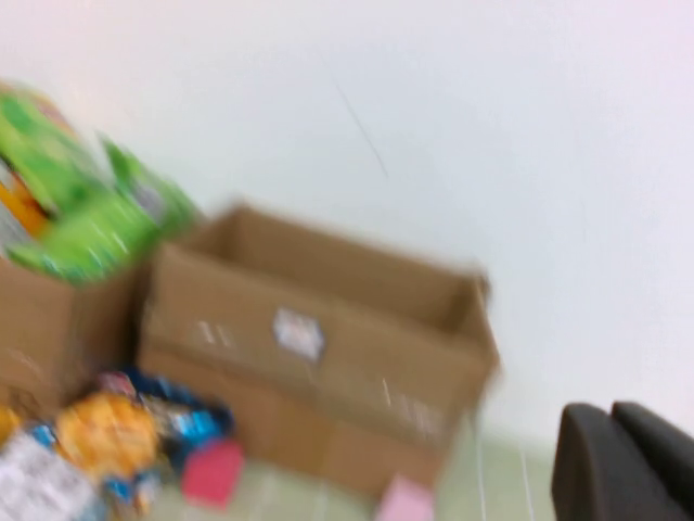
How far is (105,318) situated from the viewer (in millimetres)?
556

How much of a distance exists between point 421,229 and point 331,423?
0.746ft

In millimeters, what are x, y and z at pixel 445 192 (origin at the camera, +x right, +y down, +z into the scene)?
(101, -82, 661)

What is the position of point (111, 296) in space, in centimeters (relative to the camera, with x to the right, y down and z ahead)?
(-19.4, 1.8, 54.8)

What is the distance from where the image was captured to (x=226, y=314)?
53.8 centimetres

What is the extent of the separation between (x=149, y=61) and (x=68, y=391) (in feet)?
1.077

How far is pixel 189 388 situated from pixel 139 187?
0.183 metres

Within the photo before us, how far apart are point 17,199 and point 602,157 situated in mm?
537

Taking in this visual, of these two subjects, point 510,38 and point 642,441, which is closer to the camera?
point 642,441

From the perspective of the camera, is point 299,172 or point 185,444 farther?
point 299,172

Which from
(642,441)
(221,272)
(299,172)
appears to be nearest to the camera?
(642,441)

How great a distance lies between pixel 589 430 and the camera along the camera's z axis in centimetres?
10.3

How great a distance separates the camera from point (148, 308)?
55.3cm

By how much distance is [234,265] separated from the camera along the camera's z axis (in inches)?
27.59

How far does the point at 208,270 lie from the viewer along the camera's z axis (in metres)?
0.522

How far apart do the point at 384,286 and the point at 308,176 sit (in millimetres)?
137

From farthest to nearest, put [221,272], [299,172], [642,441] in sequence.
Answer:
[299,172] > [221,272] > [642,441]

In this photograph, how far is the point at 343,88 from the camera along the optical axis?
63.6 cm

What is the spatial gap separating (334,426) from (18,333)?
26.6 centimetres

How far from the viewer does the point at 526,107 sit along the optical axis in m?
0.618

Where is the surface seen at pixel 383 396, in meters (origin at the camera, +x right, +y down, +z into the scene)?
(0.032, 0.101, 0.544)

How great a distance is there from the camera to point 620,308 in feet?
2.242
